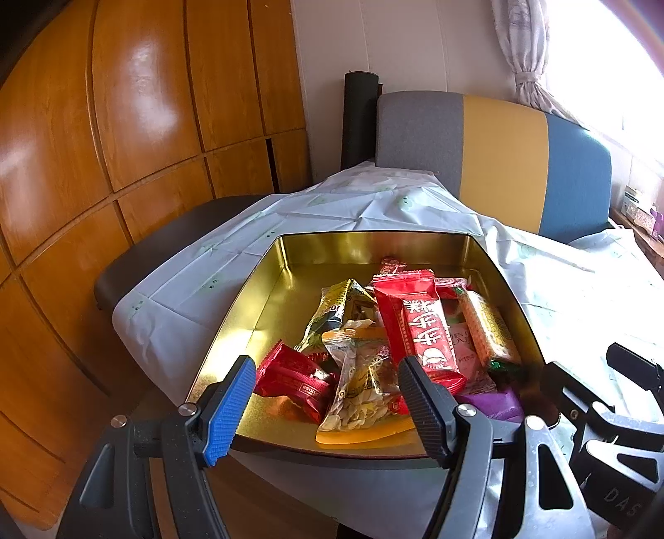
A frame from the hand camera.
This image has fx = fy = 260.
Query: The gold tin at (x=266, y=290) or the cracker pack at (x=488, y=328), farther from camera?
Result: The gold tin, it's more distant.
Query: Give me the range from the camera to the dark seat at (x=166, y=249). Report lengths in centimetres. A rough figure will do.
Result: Maybe 51 cm.
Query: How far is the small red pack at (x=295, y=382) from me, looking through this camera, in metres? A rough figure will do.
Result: It's roughly 0.19 m from the lens.
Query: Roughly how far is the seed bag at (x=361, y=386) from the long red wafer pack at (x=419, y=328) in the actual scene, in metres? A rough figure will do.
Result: Best guess: 0.06 m.
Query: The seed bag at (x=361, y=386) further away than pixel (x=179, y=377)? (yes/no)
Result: no
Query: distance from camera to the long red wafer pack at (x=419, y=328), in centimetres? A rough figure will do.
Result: I'd estimate 18 cm.
